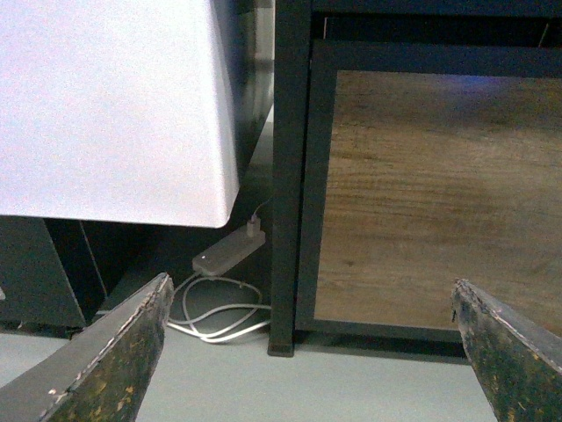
| closer to viewer the spot at column 540, row 152 vs the spot at column 554, row 275 | the spot at column 540, row 152 |
| the spot at column 492, row 166 distance from lens | 41.4 cm |
| nearer of the spot at column 498, row 241 and the spot at column 311, row 122 | the spot at column 311, row 122 |
| distance from the spot at column 498, row 241 to the spot at column 492, row 166 | 11.6 cm |
| range to the spot at column 440, row 212 | 45.4 cm |
| the spot at column 404, row 200 z distance from camera | 44.9 cm |
